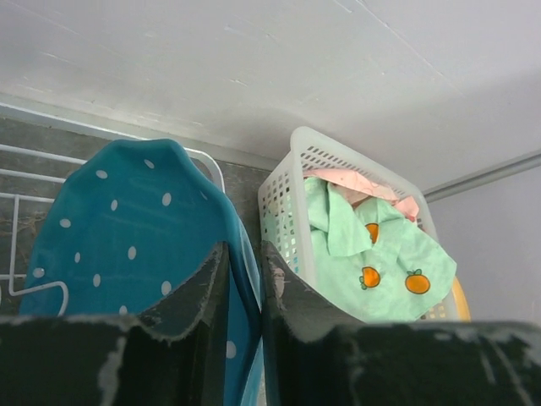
Which of the two, the white basket at pixel <282, 204> or the blue dotted plate at pixel <131, 229>, is further from the camera?
A: the white basket
B: the blue dotted plate
A

Estimate depth: the point at <82, 249>.
A: 90 millimetres
B: 301 millimetres
C: 135 millimetres
D: 202 millimetres
D

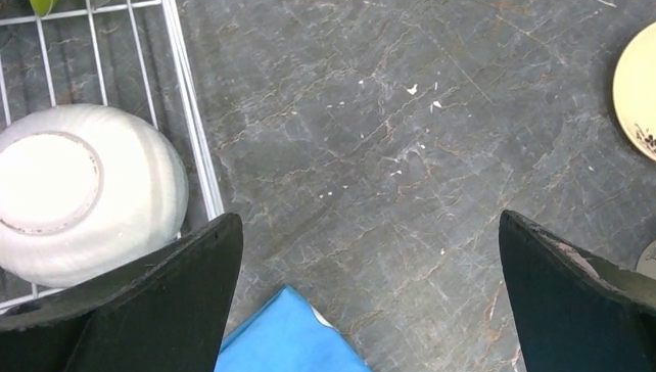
Which of the two, the point at <627, 308> or the point at <115, 260>, is further from the camera?
A: the point at <627, 308>
B: the point at <115, 260>
B

Estimate depth: the point at <241, 294>.
A: 48 millimetres
B: 334 millimetres
C: 92 millimetres
D: 176 millimetres
B

